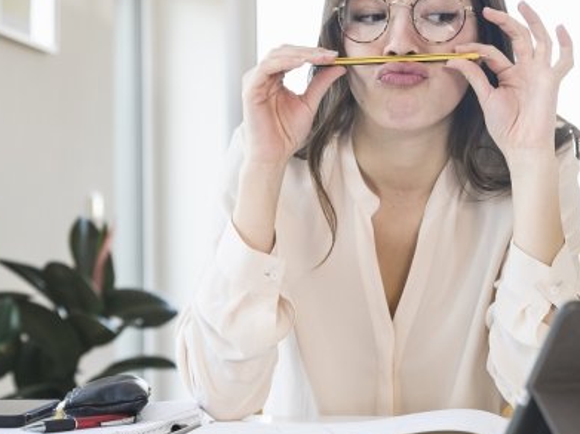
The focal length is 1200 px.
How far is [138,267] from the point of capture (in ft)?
17.1

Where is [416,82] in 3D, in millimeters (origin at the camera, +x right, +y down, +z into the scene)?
(167, -179, 1581)

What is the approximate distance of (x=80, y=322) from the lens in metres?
2.87

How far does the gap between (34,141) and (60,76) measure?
289 millimetres

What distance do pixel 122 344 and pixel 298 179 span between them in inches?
130

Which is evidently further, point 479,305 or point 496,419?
point 479,305

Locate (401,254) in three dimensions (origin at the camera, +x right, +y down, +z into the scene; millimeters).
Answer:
(159, 53, 1709)

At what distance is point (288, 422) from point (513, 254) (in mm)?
381

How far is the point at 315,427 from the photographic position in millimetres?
1167

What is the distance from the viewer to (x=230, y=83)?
17.5 ft

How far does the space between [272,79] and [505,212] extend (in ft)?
1.24

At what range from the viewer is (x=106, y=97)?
419 cm

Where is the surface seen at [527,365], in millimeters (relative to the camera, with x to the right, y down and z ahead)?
(287, 179, 1442)

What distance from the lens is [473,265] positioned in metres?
1.65

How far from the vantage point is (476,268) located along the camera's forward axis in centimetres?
165

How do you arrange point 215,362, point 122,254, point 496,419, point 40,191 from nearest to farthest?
point 496,419 < point 215,362 < point 40,191 < point 122,254

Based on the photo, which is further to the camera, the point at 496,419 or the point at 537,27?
the point at 537,27

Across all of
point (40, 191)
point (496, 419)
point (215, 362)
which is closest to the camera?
point (496, 419)

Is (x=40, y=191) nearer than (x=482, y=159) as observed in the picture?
No

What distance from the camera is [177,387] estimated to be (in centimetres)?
509

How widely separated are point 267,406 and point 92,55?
2524 mm

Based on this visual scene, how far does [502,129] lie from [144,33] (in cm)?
386

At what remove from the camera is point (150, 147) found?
208 inches
